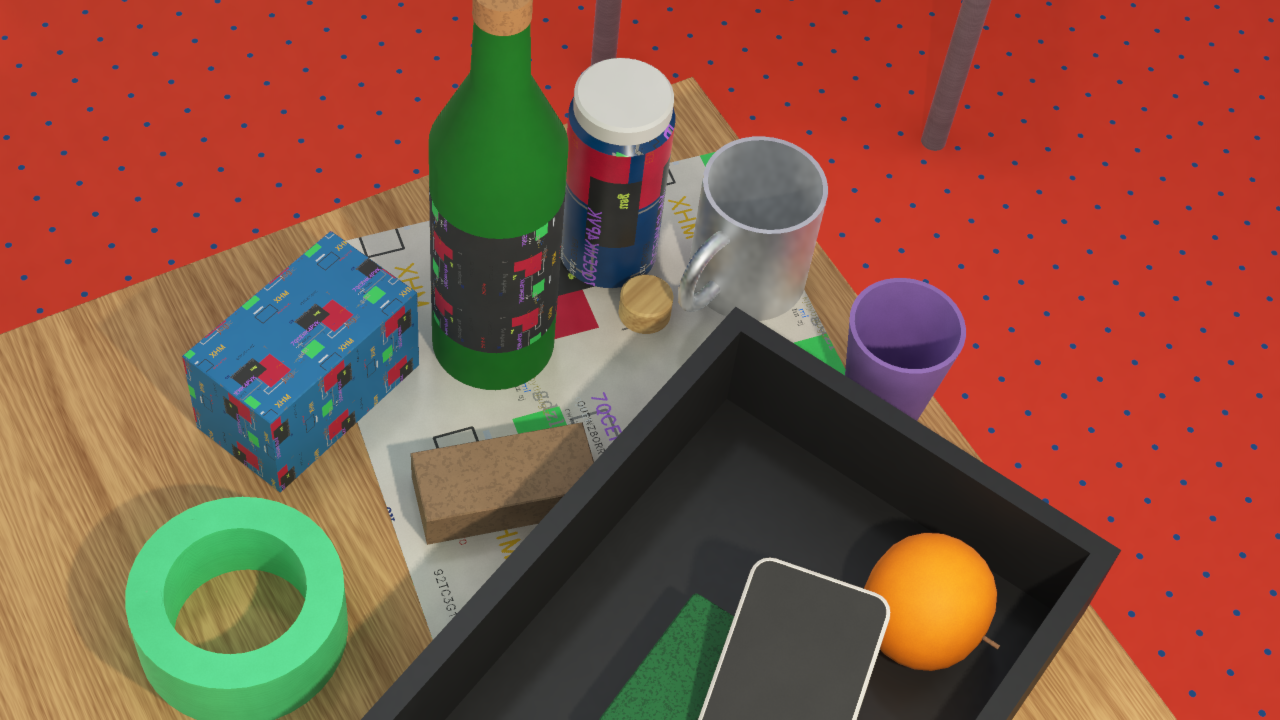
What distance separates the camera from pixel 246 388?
3.510ft

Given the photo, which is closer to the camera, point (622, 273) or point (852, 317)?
point (852, 317)

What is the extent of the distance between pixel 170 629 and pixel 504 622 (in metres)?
0.177

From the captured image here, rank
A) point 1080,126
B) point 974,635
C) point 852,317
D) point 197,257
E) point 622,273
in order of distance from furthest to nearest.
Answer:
1. point 1080,126
2. point 197,257
3. point 622,273
4. point 852,317
5. point 974,635

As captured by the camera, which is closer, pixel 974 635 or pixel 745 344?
pixel 974 635

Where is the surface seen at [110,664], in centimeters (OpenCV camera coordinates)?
(-29.1, 16.7, 105.4)

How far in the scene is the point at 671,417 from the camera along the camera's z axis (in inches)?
43.18

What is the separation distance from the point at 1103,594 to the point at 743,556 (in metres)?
0.822

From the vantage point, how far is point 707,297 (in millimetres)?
1195

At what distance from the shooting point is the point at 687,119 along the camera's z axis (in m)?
1.312

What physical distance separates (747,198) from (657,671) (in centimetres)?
34.3

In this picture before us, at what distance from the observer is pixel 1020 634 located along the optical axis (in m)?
1.104

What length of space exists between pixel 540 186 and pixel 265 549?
0.256 metres

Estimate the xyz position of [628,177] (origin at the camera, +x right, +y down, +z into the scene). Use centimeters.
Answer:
(-0.7, -10.7, 112.8)

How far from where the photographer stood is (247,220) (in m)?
2.010

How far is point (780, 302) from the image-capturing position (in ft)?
3.968

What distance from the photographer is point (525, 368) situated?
116.5cm
